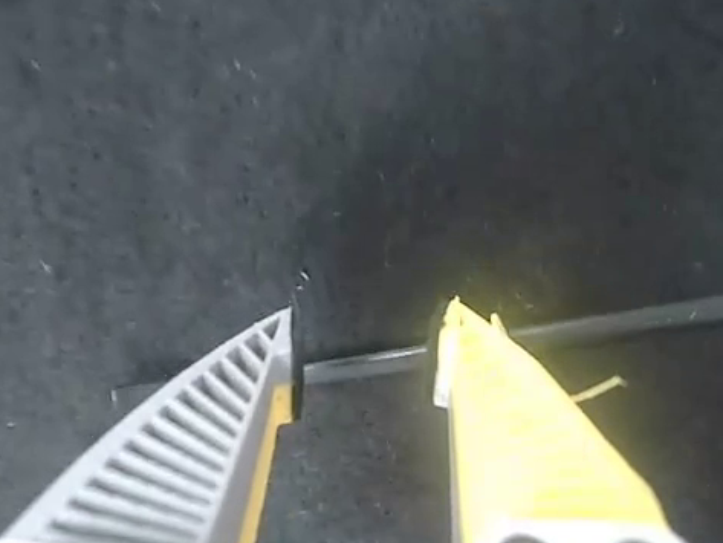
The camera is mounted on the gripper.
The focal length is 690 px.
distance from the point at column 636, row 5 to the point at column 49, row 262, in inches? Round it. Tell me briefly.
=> 5 in
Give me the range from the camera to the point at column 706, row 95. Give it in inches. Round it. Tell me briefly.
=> Around 5 in.
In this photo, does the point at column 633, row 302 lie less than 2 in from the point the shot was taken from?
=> nope
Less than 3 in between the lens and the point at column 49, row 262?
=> nope
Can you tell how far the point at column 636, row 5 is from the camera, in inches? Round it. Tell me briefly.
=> I'd estimate 5 in.
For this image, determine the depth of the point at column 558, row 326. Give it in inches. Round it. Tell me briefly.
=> It's roughly 5 in from the lens.
